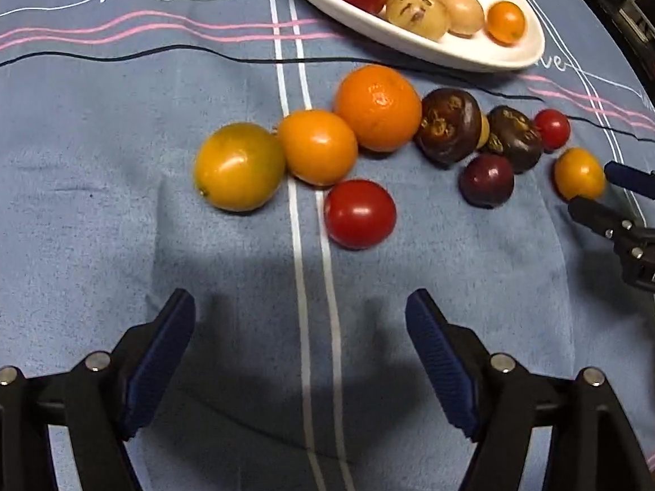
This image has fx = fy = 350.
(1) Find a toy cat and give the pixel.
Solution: Not visible
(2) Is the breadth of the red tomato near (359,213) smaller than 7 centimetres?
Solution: Yes
